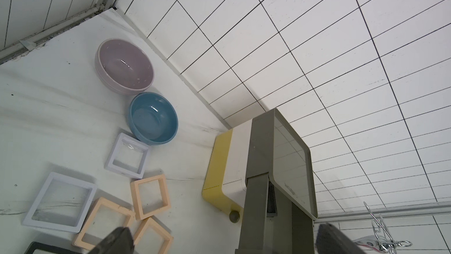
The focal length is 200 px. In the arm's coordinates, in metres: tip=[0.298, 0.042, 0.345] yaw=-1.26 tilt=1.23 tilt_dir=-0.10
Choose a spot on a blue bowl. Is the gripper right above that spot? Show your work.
Blue bowl: at (151, 114)
Going straight down, the gripper lands at: (51, 249)
Error right in the picture: about 0.103 m
Error up in the picture: about 0.266 m
Picture right, in the arm's axes = (cos(yaw), sin(yaw)) = (cos(-1.26), sin(-1.26)) = (0.306, -0.952)
Picture up, in the arm's axes = (-sin(yaw), cos(yaw)) = (0.952, 0.306)
Move = error right * picture right + error up * picture up = 0.103 * (0.306, -0.952) + 0.266 * (0.952, 0.306) = (0.285, -0.017) m
Target = tip + move = (0.298, 0.042) + (0.285, -0.017) = (0.583, 0.025) m
Length of the move = sqrt(0.285^2 + (-0.017)^2) = 0.286 m
Lined up (within 0.02 m)? 0.286 >= 0.02, so no
